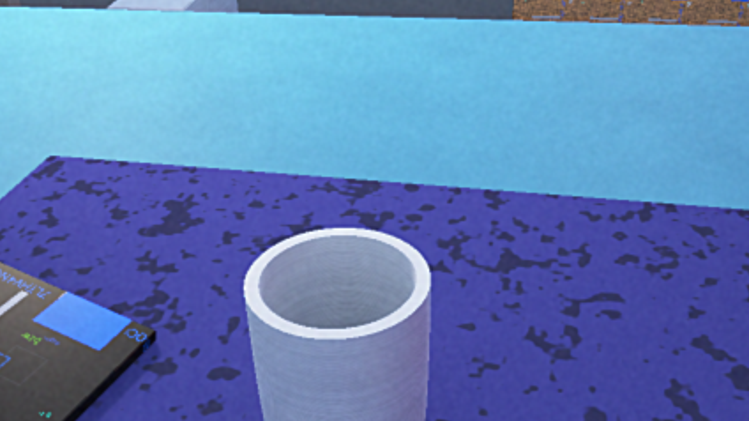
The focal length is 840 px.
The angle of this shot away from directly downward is 58 deg.
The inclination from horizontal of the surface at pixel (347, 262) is 90 deg.
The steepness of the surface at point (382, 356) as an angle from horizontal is 90 deg.
